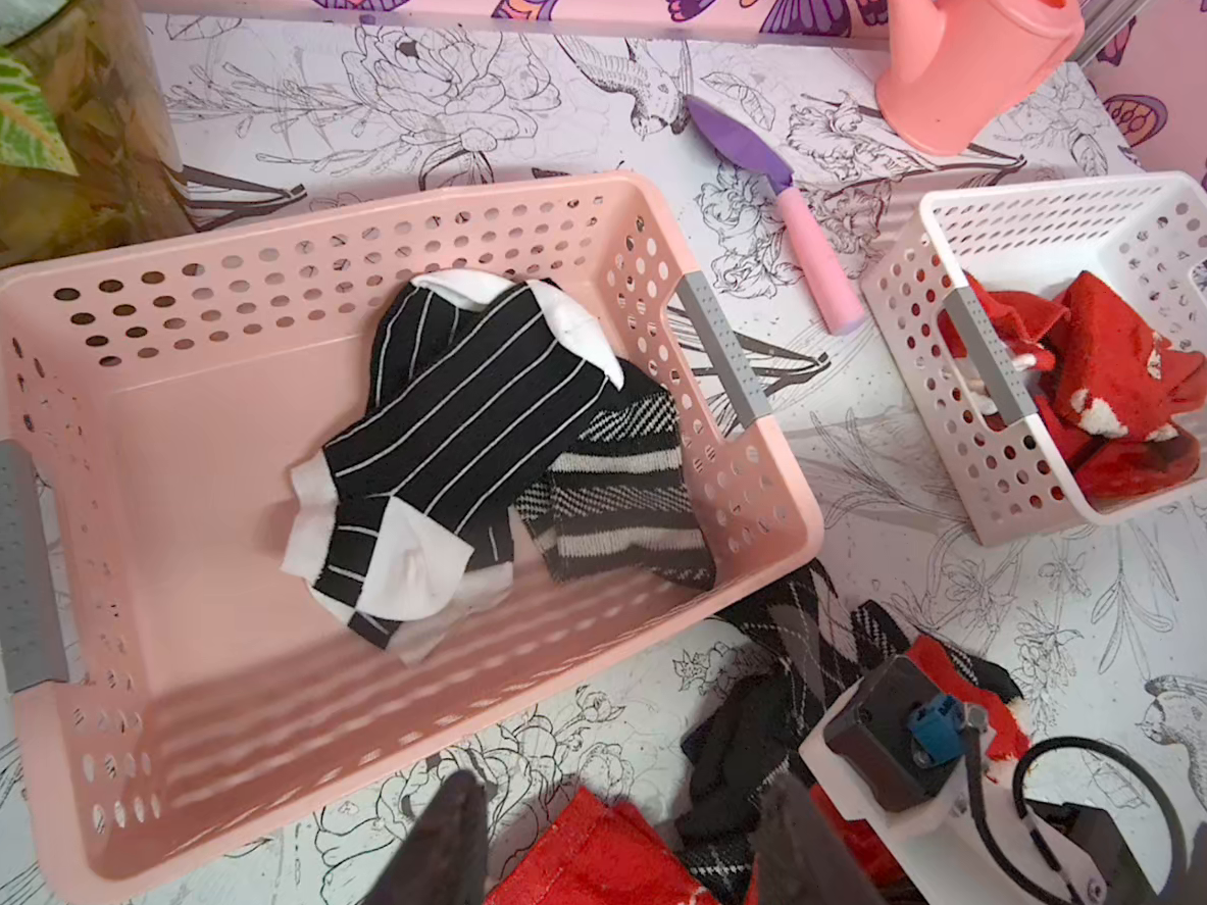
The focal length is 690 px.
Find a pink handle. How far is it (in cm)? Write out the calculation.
Pixel: (834, 292)
Edge pixels: (785, 189), (850, 328)
Span in the image = √((850 − 785)² + (328 − 189)²) = 153 px
Real span ≈ 10.4 cm
Depth = focal length × real span ÷ span in the image = 690 × 10.4 ÷ 153 = 46.9 cm
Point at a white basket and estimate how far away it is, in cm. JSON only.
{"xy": [1133, 228], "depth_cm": 56.9}
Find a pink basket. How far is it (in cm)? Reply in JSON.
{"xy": [166, 368], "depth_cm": 32.9}
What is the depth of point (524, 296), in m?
0.370
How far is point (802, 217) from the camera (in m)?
0.475
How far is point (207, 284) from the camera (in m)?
0.299
